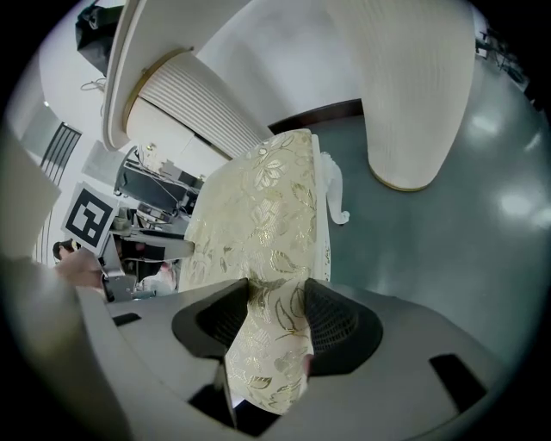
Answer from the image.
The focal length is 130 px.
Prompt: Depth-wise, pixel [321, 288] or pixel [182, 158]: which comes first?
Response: pixel [321, 288]

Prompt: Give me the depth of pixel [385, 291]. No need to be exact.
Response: about 316 millimetres

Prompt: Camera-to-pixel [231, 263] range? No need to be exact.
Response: about 118 millimetres

